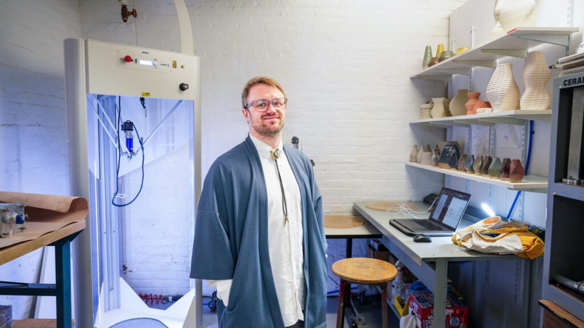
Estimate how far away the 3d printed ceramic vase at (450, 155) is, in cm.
257.8
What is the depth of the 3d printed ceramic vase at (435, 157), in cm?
270.7
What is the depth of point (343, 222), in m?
2.86
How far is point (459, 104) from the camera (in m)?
2.56
